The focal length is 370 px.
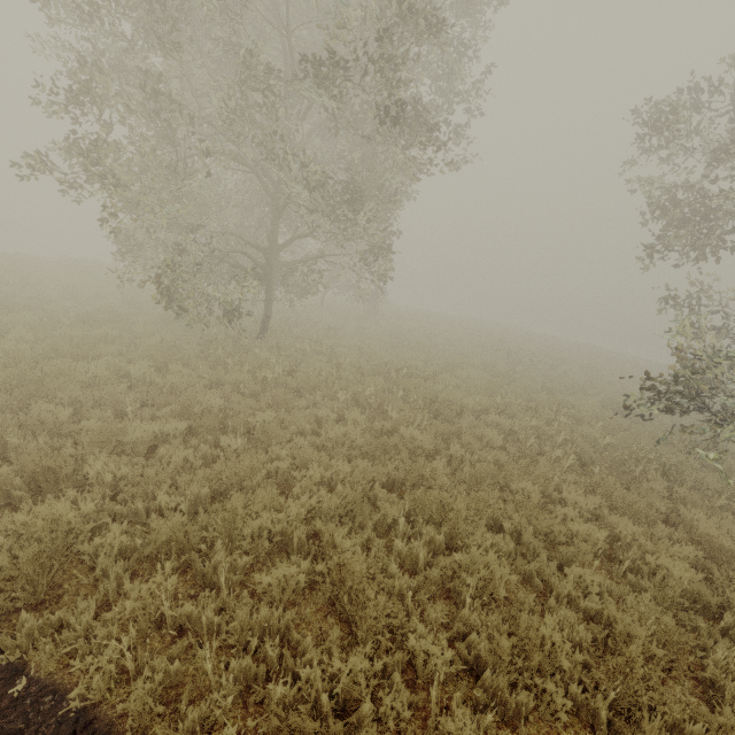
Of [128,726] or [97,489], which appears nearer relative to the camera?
[128,726]

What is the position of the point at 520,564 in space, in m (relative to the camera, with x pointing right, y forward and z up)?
(2.00, 4.80, -2.57)

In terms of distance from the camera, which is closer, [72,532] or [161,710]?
[161,710]

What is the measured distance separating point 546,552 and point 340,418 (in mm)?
4968

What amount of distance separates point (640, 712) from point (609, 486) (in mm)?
4529

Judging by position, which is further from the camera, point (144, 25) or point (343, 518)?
point (144, 25)

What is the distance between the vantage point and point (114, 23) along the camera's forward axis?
26.6 feet

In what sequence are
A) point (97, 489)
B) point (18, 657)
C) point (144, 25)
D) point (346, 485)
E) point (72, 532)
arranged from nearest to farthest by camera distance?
point (18, 657)
point (72, 532)
point (97, 489)
point (346, 485)
point (144, 25)

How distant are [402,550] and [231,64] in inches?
533

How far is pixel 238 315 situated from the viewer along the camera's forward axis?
1015 centimetres

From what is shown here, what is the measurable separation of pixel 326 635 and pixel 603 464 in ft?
22.5

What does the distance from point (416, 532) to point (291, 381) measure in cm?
567

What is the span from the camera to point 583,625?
4.25 meters

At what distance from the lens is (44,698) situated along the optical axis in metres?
2.86

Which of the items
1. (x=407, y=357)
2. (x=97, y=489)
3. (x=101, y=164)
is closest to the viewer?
(x=97, y=489)

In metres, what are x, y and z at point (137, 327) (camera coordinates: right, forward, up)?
(-7.18, 11.46, 1.24)

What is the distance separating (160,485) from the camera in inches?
209

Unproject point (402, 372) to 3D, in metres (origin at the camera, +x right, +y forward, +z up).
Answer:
(1.19, 12.52, -0.18)

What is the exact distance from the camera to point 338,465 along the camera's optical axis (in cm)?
649

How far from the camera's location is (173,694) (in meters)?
3.04

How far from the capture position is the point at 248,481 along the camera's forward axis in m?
5.30

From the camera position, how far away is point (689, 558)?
5.74m
